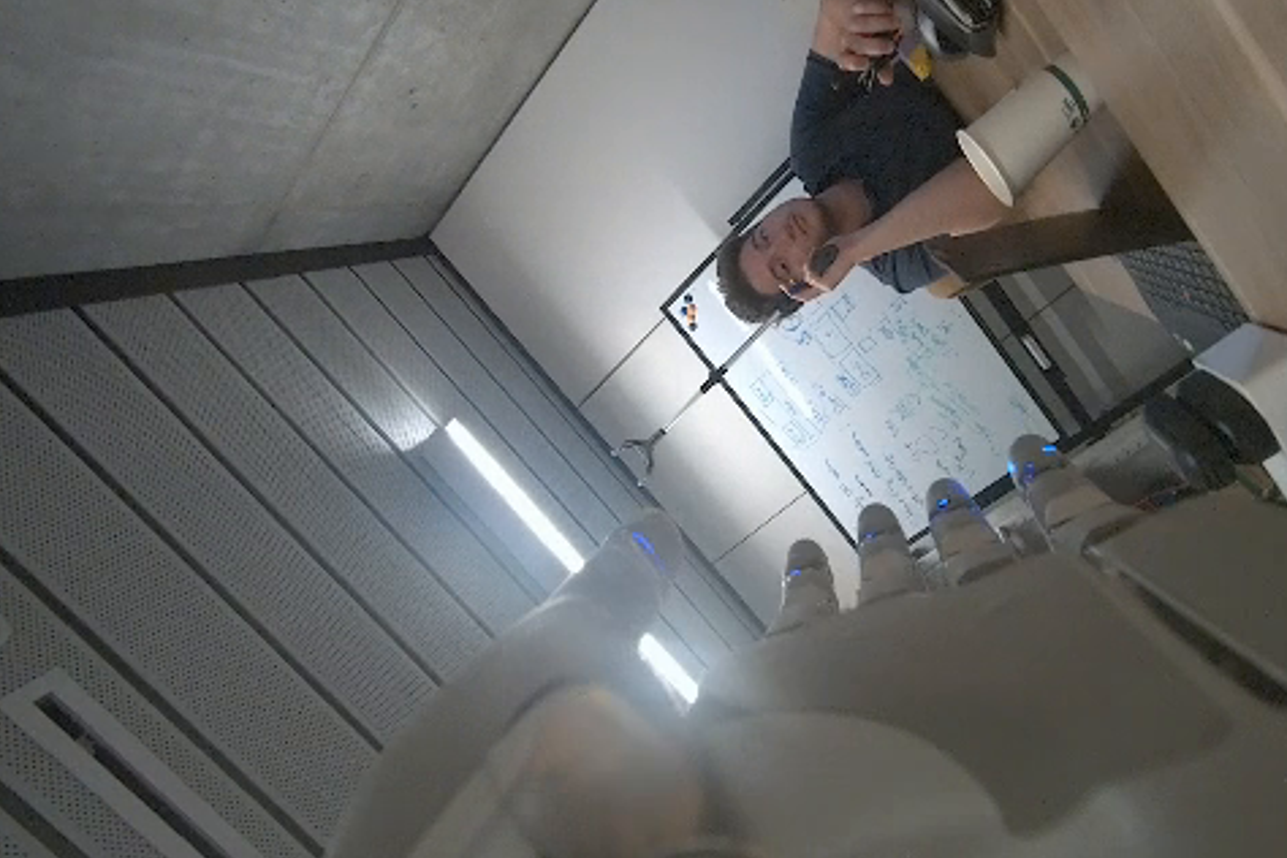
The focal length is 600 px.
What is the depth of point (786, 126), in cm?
212.7
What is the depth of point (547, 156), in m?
2.366
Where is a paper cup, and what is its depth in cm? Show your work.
Location: (1035, 118)
Endpoints: (1008, 95), (1054, 153)
Apparent size = sqrt((1054 - 1008)^2 + (153 - 95)^2) = 74 px
Physical size ≈ 6.6 cm
Distance = focal length * physical size / apparent size = 600 * 6.6 / 74 = 53.5 cm
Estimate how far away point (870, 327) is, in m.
2.053
